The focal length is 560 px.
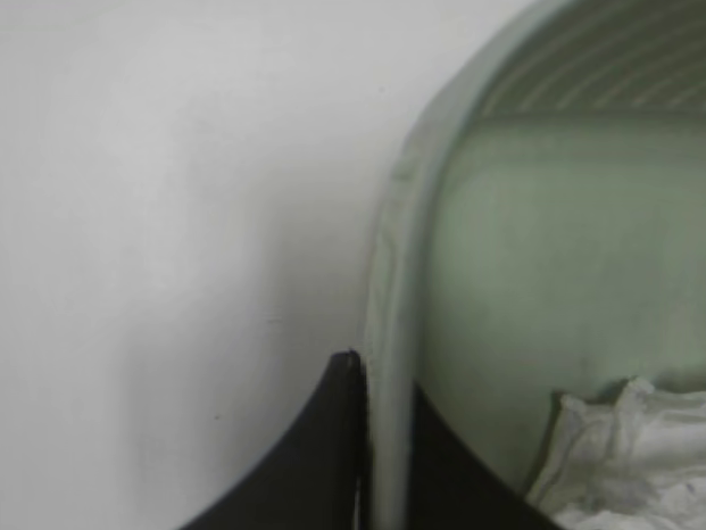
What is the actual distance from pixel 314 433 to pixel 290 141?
111mm

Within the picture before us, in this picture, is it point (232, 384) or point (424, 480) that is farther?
point (232, 384)

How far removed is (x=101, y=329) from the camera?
17.3 centimetres

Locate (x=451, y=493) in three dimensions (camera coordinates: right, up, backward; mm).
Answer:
(12, -28, -71)

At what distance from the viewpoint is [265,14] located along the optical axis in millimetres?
168

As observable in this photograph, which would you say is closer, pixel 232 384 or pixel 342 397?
pixel 342 397

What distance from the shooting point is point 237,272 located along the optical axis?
17.8 cm

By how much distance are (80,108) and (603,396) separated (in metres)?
0.190

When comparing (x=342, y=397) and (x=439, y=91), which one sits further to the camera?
(x=439, y=91)

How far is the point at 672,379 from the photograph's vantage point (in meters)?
0.196

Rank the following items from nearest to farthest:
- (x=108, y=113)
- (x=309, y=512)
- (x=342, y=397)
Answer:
(x=309, y=512), (x=342, y=397), (x=108, y=113)

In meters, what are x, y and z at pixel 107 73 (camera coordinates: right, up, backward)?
(-0.071, 0.056, -0.163)

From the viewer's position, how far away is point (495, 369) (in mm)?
189

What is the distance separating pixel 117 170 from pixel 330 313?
0.079 m

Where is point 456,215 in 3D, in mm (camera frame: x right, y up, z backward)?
(34, 16, -182)

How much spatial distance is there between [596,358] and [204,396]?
131 mm

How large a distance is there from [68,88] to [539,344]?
0.166 metres

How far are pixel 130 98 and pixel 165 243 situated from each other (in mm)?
44

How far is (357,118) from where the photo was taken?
0.584ft

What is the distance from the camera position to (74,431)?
0.581ft

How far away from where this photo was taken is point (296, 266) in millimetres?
181

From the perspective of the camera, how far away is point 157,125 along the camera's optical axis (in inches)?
6.59

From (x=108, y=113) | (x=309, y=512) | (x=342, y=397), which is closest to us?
(x=309, y=512)
